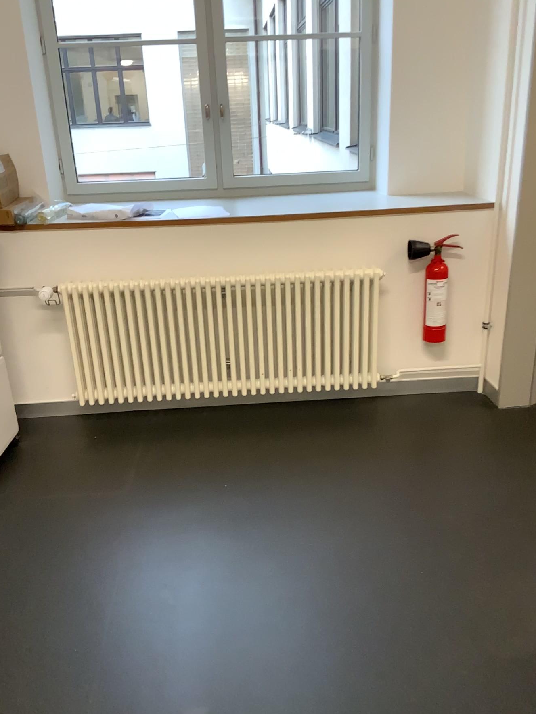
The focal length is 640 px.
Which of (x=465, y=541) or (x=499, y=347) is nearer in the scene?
(x=465, y=541)

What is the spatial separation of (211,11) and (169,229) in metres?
1.29

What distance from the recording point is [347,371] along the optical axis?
10.6 ft

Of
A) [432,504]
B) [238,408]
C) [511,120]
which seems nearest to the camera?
[432,504]

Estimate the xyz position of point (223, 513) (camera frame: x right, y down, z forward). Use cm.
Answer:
(-17, 60, 244)

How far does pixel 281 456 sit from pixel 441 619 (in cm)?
108

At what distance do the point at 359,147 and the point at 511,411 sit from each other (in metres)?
1.59

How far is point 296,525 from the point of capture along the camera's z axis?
2356 mm

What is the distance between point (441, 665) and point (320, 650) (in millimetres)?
331

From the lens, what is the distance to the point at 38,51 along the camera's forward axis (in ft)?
10.8

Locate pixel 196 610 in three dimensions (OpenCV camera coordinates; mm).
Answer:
(-219, 776, 1974)

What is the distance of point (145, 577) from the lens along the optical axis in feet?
6.97

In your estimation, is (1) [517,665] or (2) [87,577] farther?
(2) [87,577]

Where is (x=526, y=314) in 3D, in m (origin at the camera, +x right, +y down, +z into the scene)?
(1.20, -0.20, 2.96)

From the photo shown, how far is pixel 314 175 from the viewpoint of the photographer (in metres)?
3.63

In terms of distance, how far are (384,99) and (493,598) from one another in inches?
95.4

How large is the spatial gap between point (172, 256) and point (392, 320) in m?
1.13

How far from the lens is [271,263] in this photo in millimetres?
3058

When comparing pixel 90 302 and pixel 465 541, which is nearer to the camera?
pixel 465 541

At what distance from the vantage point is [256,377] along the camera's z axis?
3.13 meters

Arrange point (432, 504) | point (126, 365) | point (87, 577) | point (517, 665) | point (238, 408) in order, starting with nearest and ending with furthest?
point (517, 665), point (87, 577), point (432, 504), point (126, 365), point (238, 408)

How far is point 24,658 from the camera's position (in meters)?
1.83

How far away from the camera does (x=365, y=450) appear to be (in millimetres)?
2848
